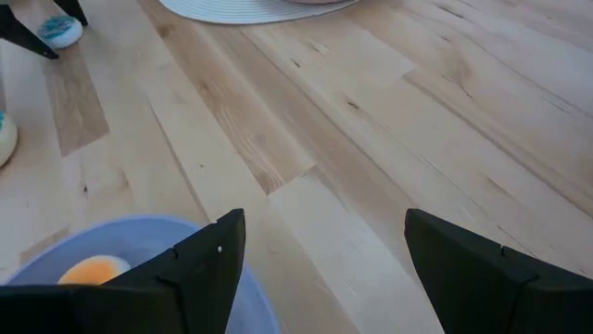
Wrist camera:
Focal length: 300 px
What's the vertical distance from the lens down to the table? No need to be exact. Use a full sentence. The lens's height over the table is 8 inches.
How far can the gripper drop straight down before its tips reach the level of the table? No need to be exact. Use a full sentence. The fingertips are 4 inches off the table.
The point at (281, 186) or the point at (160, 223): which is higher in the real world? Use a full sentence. Of the point at (281, 186) and the point at (160, 223), the point at (160, 223) is higher.
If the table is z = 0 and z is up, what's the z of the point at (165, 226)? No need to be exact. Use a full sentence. Measured up from the table, the point at (165, 226) is at 1 inch.
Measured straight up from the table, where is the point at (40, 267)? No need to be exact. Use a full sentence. Measured up from the table, the point at (40, 267) is at 1 inch.
